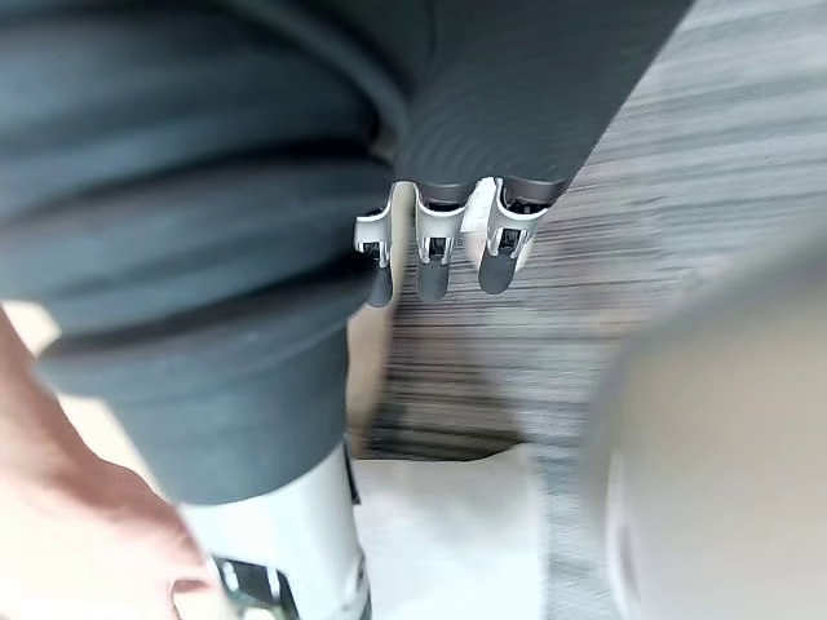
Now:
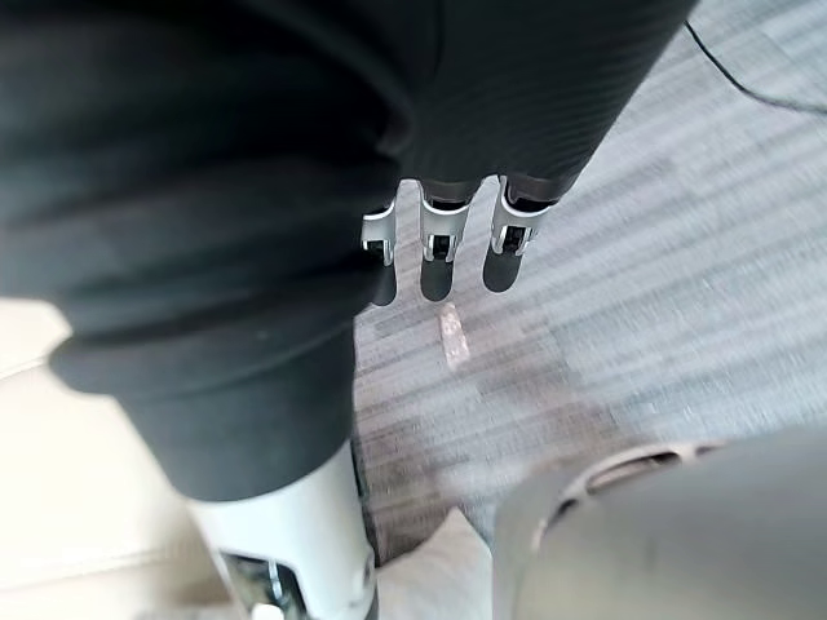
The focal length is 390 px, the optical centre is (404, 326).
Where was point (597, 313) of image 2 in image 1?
[683, 200]
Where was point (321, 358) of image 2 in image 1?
on the gripper
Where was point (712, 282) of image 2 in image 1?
[810, 198]
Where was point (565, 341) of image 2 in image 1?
[639, 219]
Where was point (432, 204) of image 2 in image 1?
on the gripper
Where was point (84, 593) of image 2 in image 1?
hidden
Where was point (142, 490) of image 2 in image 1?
hidden
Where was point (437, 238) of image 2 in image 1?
on the gripper
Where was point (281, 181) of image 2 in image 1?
on the gripper
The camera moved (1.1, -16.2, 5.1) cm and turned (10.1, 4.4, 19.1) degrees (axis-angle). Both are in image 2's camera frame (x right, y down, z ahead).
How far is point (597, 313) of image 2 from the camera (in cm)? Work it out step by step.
Same point in image 1: (683, 200)
Lens distortion: small
With the camera's turn undone = (683, 200) rotated by (-10.1, -4.4, -19.1) degrees = (587, 205)
Shift in y = 205 - 313 = -108 px
Pixels from centre = 205 - 326 = -121 px
Depth = (focal length * move down - pixels from centre * move ahead) / shift = (390 * (-16.2) - (-121) * 5.1) / (-108) = (-6318 - (-617.1)) / (-108) = -5700.9 / (-108) = 52.8 cm
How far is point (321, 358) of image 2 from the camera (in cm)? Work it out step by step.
Same point in image 1: it moves with the camera, so can't triangulate
Depth ≈ 6.5 cm
